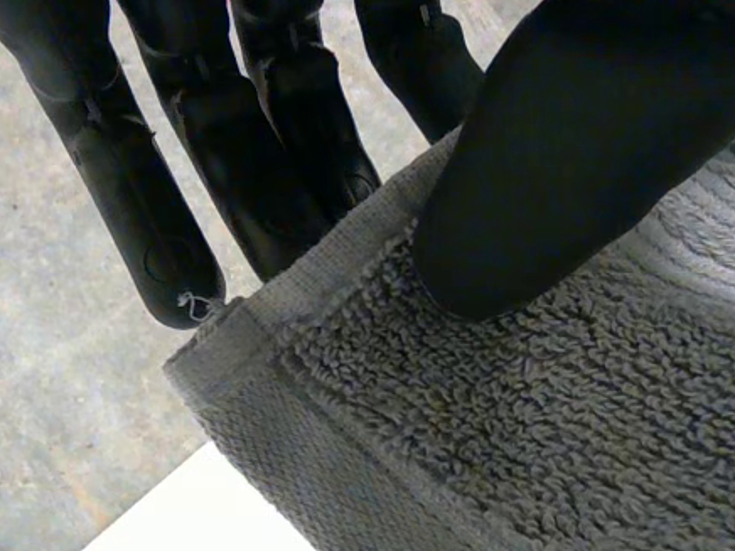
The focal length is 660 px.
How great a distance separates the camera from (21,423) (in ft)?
1.57

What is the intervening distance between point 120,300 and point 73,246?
0.05 meters

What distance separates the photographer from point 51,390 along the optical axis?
0.48 metres

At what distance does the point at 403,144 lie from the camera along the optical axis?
0.53 meters

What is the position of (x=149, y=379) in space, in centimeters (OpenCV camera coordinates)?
(-16.5, 7.9, 49.8)

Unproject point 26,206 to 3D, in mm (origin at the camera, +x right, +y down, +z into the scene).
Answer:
(-241, -49, 469)

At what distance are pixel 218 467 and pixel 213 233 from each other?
173 millimetres

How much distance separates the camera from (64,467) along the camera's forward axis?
0.49 m

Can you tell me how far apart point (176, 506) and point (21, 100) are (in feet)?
0.98

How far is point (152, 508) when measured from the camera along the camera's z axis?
46.2 centimetres

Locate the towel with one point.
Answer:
[641, 467]

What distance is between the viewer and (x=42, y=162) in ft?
1.54

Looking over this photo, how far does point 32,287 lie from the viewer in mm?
474

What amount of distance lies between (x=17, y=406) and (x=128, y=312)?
0.343 feet

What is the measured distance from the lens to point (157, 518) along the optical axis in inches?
17.14
